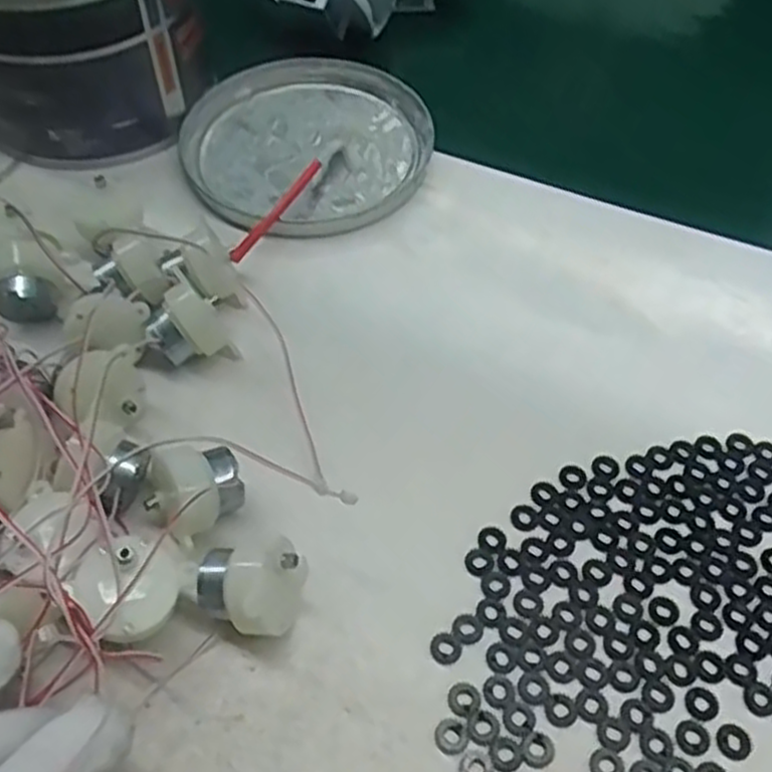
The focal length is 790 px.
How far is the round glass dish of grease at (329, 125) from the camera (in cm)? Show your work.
Endpoints: (177, 143), (433, 143)
Physical size ≈ 13.8 cm
Size in pixels = 433 − 177 = 256 px
Distance from the camera = focal length × physical size / size in pixels = 790 × 13.8 / 256 = 42.6 cm
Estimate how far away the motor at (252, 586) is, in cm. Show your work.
Endpoints: (196, 578), (306, 578)
Physical size ≈ 3.7 cm
Size in pixels = 306 − 196 = 110 px
Distance from the camera = focal length × physical size / size in pixels = 790 × 3.7 / 110 = 26.6 cm
